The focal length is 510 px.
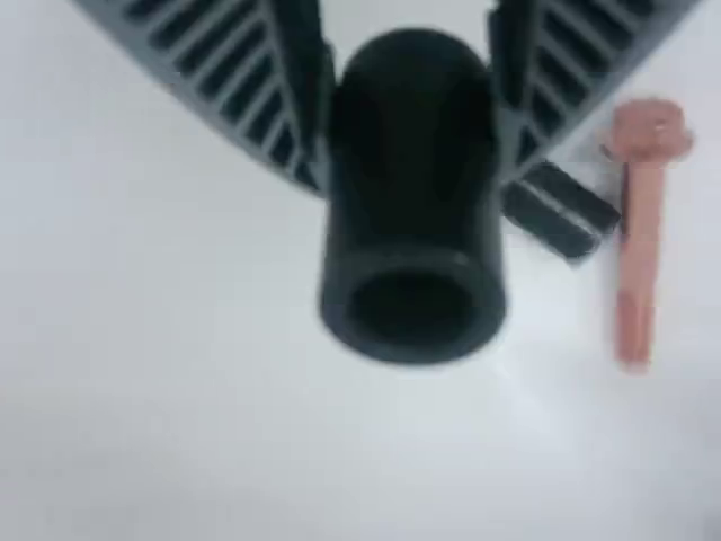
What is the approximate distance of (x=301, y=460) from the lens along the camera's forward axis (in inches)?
9.46

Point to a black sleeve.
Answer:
(412, 237)
